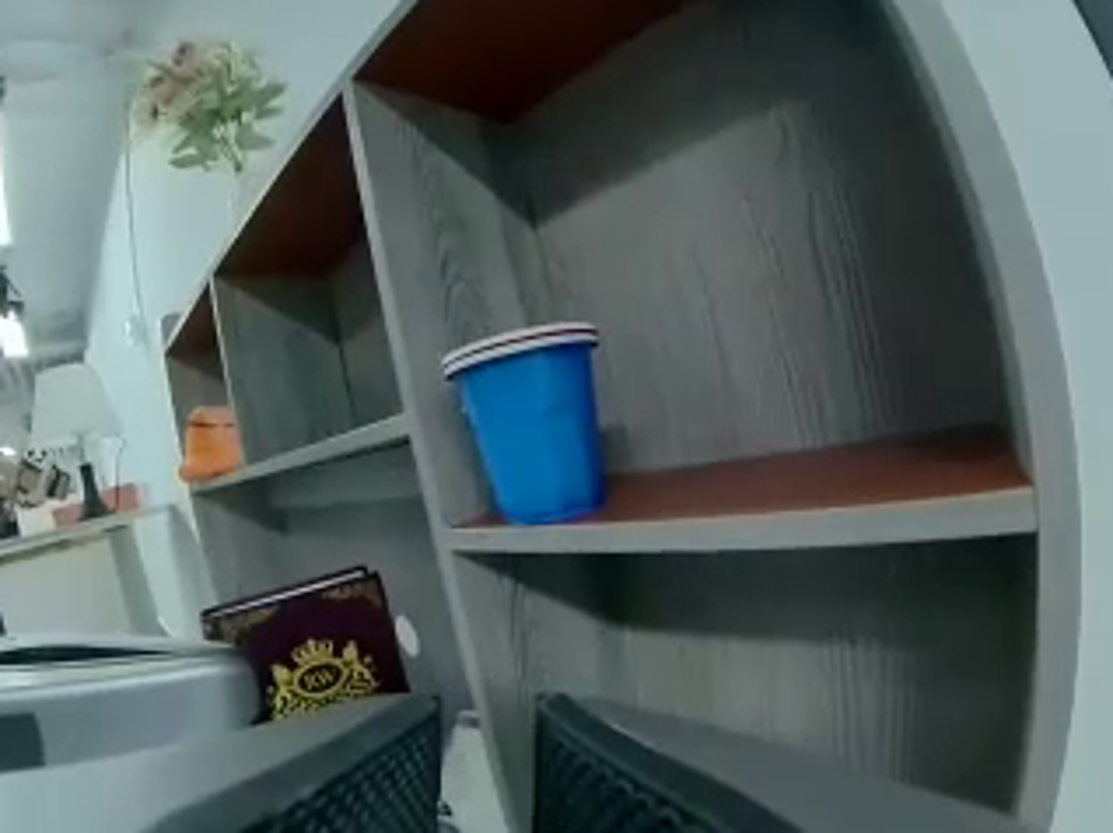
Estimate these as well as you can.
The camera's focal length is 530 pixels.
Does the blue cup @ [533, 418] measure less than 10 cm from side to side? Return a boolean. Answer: true
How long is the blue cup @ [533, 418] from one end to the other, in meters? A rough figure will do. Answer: 0.09 m
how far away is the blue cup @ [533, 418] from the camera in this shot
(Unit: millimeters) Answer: 227 mm
